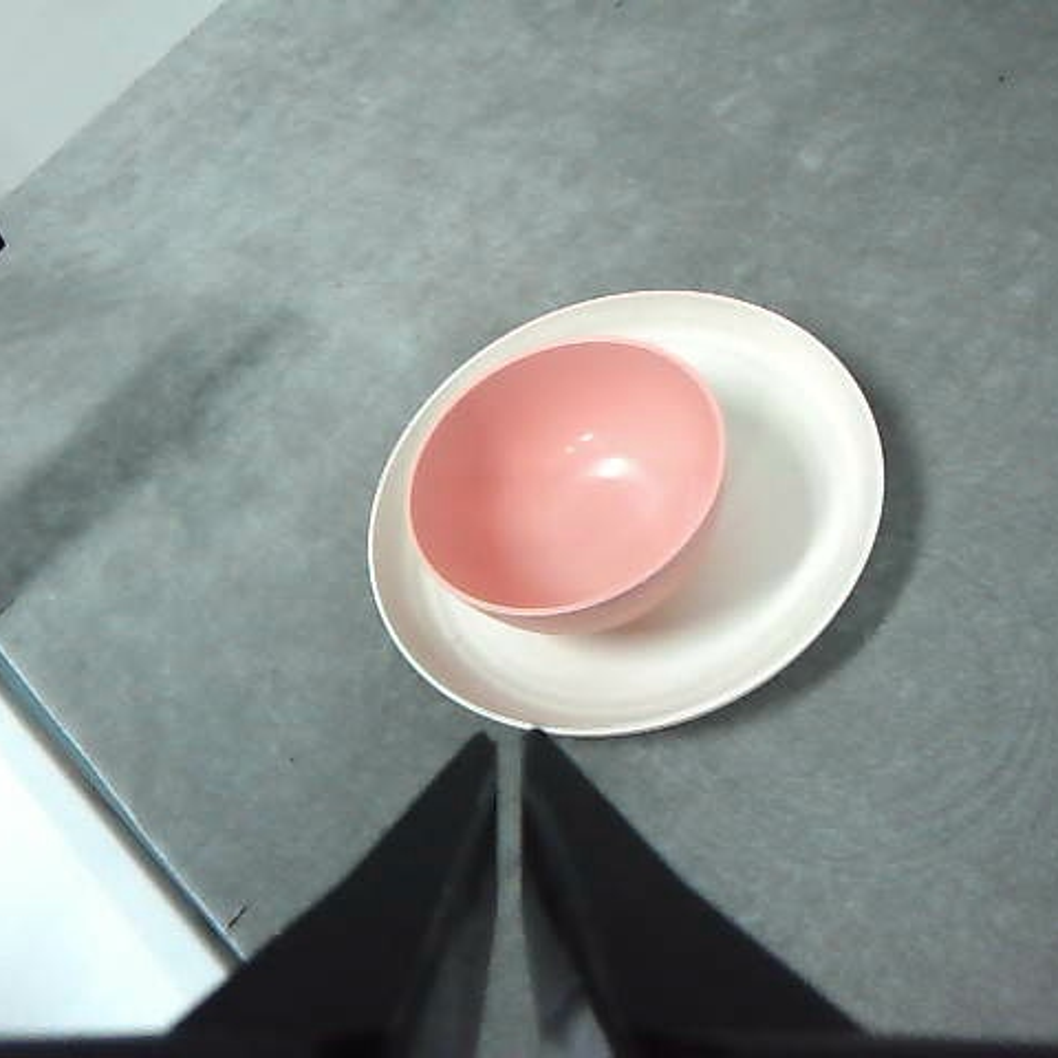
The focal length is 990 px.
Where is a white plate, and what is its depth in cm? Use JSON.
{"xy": [803, 490], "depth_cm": 37.5}
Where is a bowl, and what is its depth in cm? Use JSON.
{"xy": [567, 479], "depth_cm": 40.8}
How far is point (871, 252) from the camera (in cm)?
43.3
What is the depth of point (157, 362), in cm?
56.2
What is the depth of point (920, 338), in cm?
40.1
